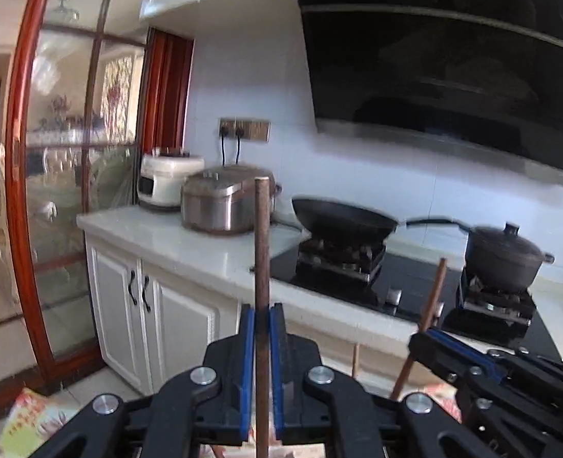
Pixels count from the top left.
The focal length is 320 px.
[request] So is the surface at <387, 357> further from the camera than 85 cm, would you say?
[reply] no
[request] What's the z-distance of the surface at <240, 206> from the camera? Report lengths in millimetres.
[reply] 1013 mm
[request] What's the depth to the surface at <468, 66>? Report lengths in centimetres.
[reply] 66.9 cm
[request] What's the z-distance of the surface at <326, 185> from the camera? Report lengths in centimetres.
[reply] 117.7 cm
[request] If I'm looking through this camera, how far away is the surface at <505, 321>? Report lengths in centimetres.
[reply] 60.6 cm
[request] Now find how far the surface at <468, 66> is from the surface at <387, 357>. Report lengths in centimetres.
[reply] 76.5 cm
